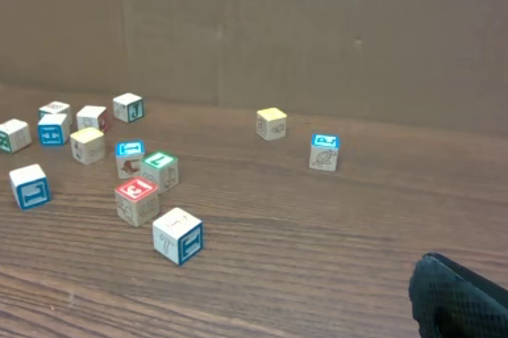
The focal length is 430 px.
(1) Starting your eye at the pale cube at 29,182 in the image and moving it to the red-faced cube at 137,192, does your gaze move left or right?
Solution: right
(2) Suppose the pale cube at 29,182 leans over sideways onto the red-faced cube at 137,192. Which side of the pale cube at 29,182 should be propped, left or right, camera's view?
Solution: right
